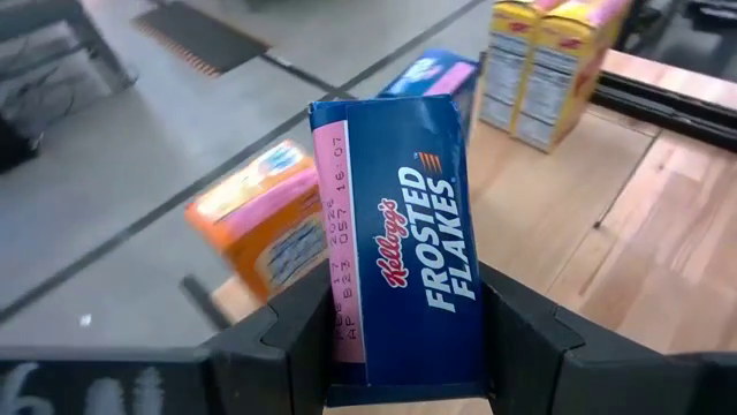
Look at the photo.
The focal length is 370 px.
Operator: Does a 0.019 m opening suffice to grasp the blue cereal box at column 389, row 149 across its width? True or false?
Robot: false
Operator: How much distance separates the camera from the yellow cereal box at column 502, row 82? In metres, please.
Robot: 0.352
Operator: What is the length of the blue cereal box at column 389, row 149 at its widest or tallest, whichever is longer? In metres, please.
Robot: 0.064
